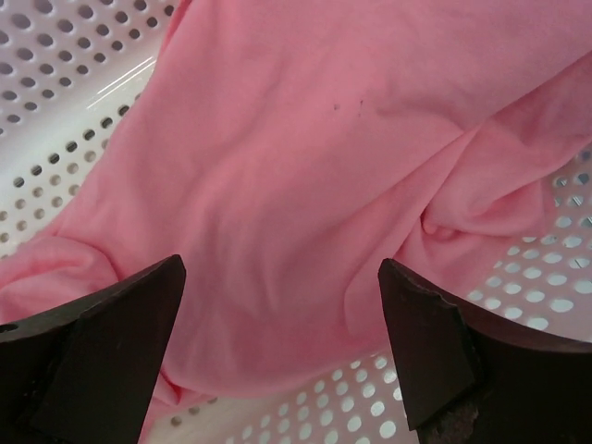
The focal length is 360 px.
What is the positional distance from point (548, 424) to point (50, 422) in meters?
0.092

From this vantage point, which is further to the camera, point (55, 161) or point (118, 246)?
point (55, 161)

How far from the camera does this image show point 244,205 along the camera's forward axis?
183 millimetres

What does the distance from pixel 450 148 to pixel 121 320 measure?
0.525 feet

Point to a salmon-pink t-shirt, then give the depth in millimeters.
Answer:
(305, 185), 179 millimeters

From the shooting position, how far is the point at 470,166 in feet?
0.577

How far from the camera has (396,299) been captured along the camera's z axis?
132 millimetres

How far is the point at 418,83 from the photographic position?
167 mm

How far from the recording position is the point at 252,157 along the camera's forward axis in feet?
0.630

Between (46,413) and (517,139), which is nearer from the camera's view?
(46,413)

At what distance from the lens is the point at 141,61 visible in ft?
0.665

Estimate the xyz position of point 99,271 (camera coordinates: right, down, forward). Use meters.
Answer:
(-0.096, 0.021, 0.175)

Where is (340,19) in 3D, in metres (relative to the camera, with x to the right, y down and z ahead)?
(0.021, -0.100, 0.172)

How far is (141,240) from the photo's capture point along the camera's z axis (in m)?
0.181

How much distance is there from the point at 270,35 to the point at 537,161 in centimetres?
14.1

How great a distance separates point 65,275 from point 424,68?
0.192m

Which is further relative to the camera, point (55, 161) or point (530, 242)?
point (55, 161)

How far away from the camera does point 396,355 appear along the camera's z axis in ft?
0.434
